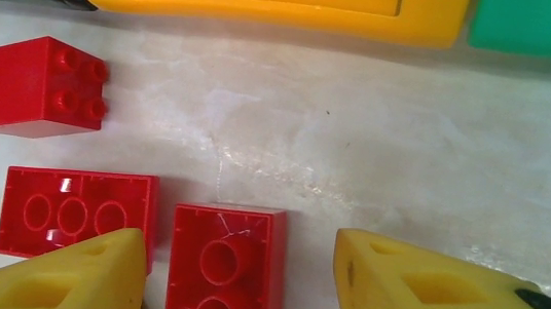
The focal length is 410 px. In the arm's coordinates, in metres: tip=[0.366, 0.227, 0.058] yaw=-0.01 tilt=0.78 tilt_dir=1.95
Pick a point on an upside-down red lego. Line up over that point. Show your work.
Upside-down red lego: at (222, 277)
Going straight down, the gripper lands at: (270, 240)
Gap right in the picture ≈ -0.015 m
Gap up in the picture ≈ -0.010 m
Picture right, in the arm's axes = (cos(yaw), sin(yaw)) = (cos(-0.01), sin(-0.01)) = (1.000, -0.010)
Picture up, in the arm's axes = (-sin(yaw), cos(yaw)) = (0.010, 1.000)
Move = gap right * picture right + gap up * picture up = -0.015 * (1.000, -0.010) + (-0.010) * (0.010, 1.000) = (-0.015, -0.010) m
New position = tip + move = (0.366, 0.227) + (-0.015, -0.010) = (0.351, 0.217) m
Distance to move = sqrt((-0.015)^2 + (-0.010)^2) = 0.018 m
Lined up before the move (within 0.02 m)? 0.018 < 0.02, so yes
